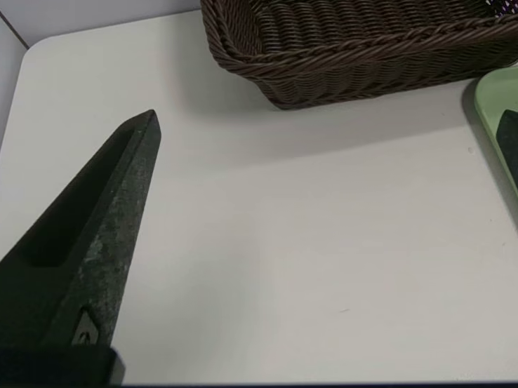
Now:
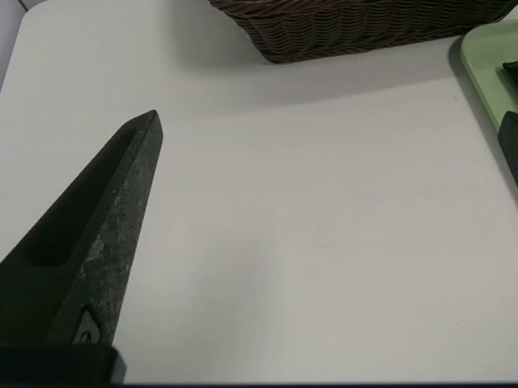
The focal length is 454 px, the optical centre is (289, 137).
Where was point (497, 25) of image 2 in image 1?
[512, 69]
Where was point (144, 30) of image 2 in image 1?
[148, 71]
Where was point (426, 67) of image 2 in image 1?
[438, 113]
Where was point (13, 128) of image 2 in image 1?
[17, 180]
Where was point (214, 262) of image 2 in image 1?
[226, 330]
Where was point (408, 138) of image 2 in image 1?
[422, 193]
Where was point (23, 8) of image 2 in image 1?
[23, 46]
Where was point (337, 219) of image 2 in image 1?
[352, 284]
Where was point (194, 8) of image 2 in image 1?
[198, 46]
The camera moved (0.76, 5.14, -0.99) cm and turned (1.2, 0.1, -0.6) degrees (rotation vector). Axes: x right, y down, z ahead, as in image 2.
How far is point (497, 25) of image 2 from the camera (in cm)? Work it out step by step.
In image 1: (512, 69)
Lens distortion: small
With the camera's turn undone = (512, 69) rotated by (-1.2, -0.1, 0.6) degrees = (511, 81)
Parallax in y = 81 - 25 = 56 px
Pixels from centre = 81 - 137 = -56 px
Depth = (focal length * move down - pixels from centre * move ahead) / parallax = (454 * 5.14 - (-56) * (-0.99)) / 56 = (2333.56 - 55.44) / 56 = 2278.12 / 56 = 40.7 cm
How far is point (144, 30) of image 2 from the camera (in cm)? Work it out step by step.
In image 1: (148, 71)
Lens distortion: small
With the camera's turn undone = (148, 71) rotated by (-1.2, -0.1, 0.6) degrees = (148, 79)
Parallax in y = 79 - 30 = 49 px
Pixels from centre = 79 - 137 = -58 px
Depth = (focal length * move down - pixels from centre * move ahead) / parallax = (454 * 5.14 - (-58) * (-0.99)) / 49 = (2333.56 - 57.42) / 49 = 2276.14 / 49 = 46.5 cm
